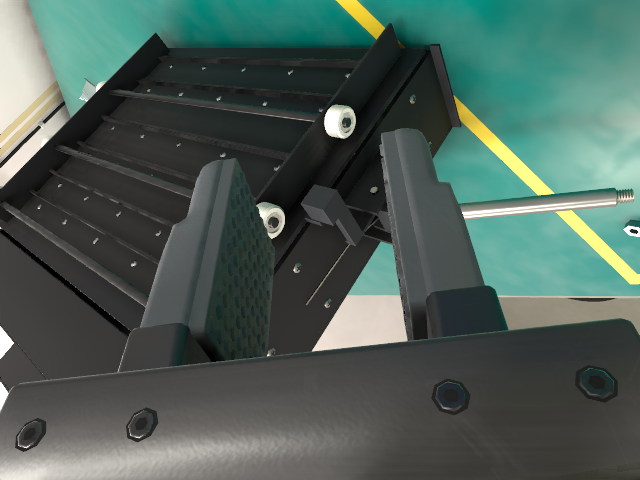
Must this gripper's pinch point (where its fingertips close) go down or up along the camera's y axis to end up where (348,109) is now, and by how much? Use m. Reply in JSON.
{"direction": "up", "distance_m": 0.054}

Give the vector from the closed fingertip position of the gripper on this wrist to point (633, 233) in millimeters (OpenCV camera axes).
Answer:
(197, 7, 162)

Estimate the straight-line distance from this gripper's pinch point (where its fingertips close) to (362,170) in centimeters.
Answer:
12.3

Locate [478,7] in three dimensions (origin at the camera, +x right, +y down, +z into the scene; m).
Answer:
(0.079, -0.115, 0.230)

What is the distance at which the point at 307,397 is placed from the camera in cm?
6.4

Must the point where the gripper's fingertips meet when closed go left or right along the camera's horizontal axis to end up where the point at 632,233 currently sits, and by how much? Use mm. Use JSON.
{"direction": "right", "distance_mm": 197}

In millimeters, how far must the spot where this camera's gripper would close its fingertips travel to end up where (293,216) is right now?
100

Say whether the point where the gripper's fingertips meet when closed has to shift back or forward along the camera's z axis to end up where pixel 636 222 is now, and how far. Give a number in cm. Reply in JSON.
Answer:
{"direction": "forward", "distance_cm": 15.7}

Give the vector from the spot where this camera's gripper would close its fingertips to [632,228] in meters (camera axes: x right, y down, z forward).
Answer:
(0.194, 0.004, 0.159)

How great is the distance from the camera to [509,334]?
0.212ft

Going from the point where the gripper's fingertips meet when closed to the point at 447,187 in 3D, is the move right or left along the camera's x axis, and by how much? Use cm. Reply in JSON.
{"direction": "right", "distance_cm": 2.6}

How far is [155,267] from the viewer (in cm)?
25.3

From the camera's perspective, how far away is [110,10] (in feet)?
1.476

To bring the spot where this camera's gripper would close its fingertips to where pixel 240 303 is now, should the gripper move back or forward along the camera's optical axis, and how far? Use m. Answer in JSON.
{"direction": "back", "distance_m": 0.026}

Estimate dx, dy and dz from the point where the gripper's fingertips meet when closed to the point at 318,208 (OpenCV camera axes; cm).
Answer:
(-0.1, -0.2, 7.5)

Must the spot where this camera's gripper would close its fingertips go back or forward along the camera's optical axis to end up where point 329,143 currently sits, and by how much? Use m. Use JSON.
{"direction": "forward", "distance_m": 0.113}

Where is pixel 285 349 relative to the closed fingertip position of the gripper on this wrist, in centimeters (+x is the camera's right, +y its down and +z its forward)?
(-1.8, 6.8, 10.9)
